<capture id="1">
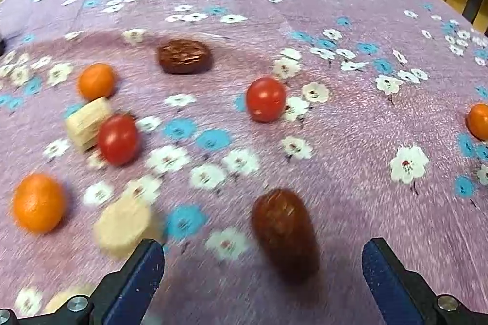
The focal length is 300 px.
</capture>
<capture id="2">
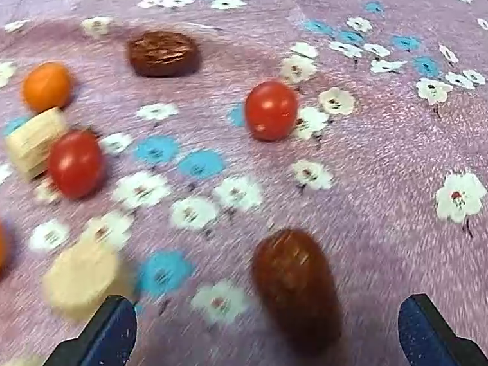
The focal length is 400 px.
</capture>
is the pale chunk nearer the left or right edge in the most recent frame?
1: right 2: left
2

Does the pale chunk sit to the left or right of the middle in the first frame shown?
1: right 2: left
2

